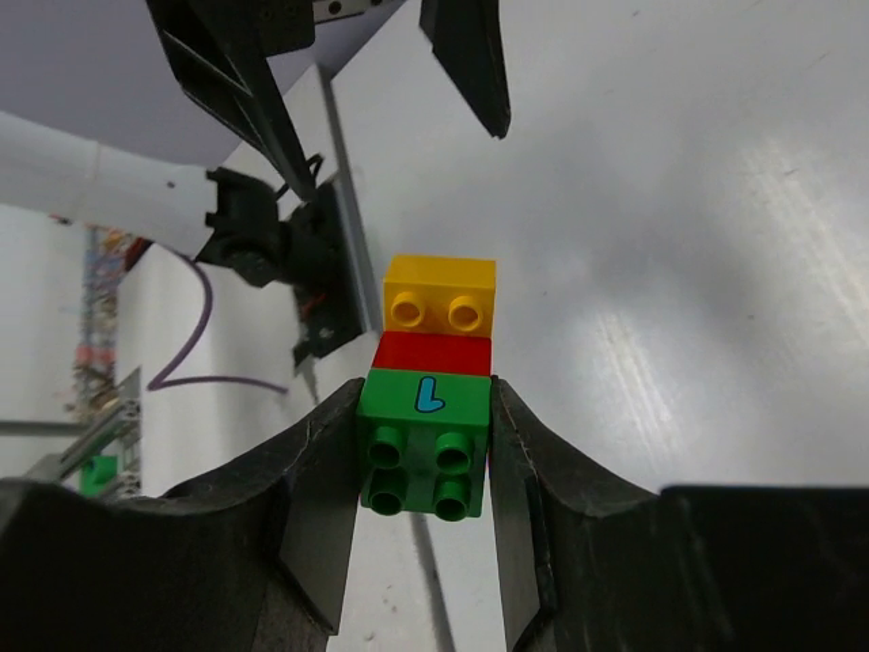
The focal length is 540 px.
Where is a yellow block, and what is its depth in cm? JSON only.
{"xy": [441, 295], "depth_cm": 14.8}
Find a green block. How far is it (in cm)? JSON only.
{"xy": [424, 421], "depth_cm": 12.2}
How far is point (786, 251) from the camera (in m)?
0.310
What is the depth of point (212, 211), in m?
0.450
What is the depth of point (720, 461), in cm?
30.9
